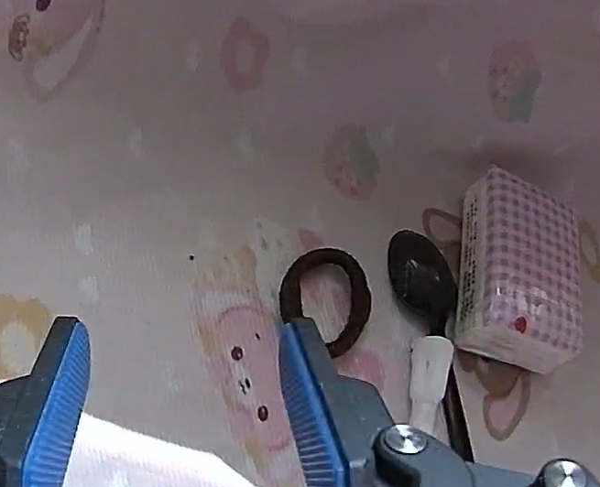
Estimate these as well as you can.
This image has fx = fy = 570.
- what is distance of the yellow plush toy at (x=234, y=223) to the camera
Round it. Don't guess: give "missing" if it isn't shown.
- missing
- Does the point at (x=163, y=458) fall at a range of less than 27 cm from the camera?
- Yep.
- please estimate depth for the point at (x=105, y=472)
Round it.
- It's 15 cm away.
